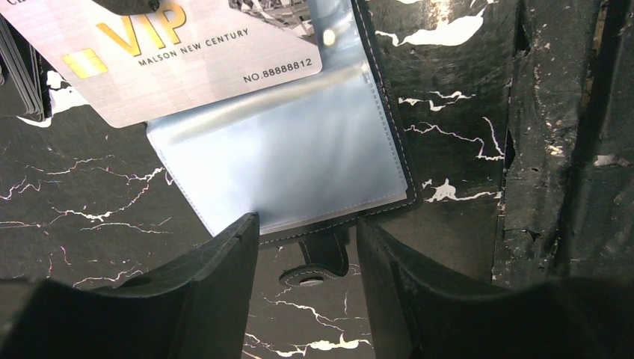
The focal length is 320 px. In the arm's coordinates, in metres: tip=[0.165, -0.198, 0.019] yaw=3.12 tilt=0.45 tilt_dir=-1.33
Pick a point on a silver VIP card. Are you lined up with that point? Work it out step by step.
Silver VIP card: at (166, 61)
Spot straight below the gripper: (305, 221)
Error right in the image ≈ -0.045 m
Error up in the image ≈ 0.070 m
Image right, in the arm's axes = (cos(yaw), sin(yaw)) = (cos(3.12), sin(3.12)) = (-1.000, 0.022)
Image up, in the arm's axes = (-sin(yaw), cos(yaw)) = (-0.022, -1.000)
Move = error right · image right + error up · image up = -0.045 · (-1.000, 0.022) + 0.070 · (-0.022, -1.000) = (0.043, -0.071) m
Target = tip + move = (0.165, -0.198) + (0.043, -0.071) = (0.208, -0.269) m
Length of the move = √(0.043² + (-0.071)²) = 0.083 m
Lined up (within 0.02 m)? 0.083 ≥ 0.02, so no
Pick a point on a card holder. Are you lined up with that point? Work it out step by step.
Card holder: at (289, 152)
Spot straight below the gripper: (305, 221)
Error right in the image ≈ -0.006 m
Error up in the image ≈ 0.034 m
Image right, in the arm's axes = (cos(yaw), sin(yaw)) = (cos(3.12), sin(3.12)) = (-1.000, 0.022)
Image up, in the arm's axes = (-sin(yaw), cos(yaw)) = (-0.022, -1.000)
Move = error right · image right + error up · image up = -0.006 · (-1.000, 0.022) + 0.034 · (-0.022, -1.000) = (0.005, -0.034) m
Target = tip + move = (0.165, -0.198) + (0.005, -0.034) = (0.170, -0.232) m
Length of the move = √(0.005² + (-0.034)²) = 0.034 m
Lined up (within 0.02 m)? 0.034 ≥ 0.02, so no
